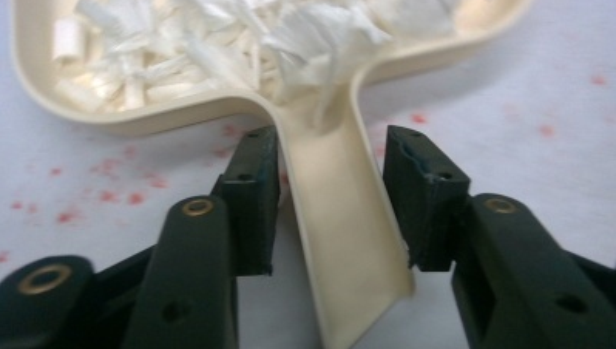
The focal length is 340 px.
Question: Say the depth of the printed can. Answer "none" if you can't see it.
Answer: none

